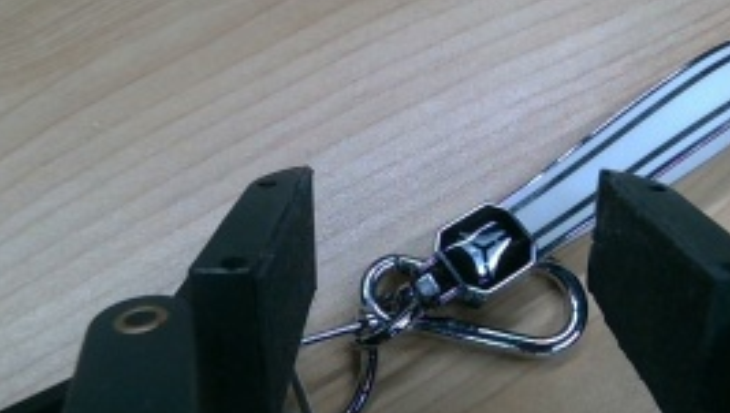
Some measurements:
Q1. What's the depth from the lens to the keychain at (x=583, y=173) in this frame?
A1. Roughly 12.5 centimetres from the viewpoint.

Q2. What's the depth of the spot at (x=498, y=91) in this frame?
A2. Roughly 14.7 centimetres from the viewpoint.

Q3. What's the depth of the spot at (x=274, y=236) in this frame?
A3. Roughly 7.9 centimetres from the viewpoint.

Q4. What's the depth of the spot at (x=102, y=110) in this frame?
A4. Roughly 14.8 centimetres from the viewpoint.

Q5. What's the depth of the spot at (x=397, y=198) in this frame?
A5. Roughly 13.5 centimetres from the viewpoint.

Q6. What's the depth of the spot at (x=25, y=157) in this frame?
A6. Roughly 14.3 centimetres from the viewpoint.

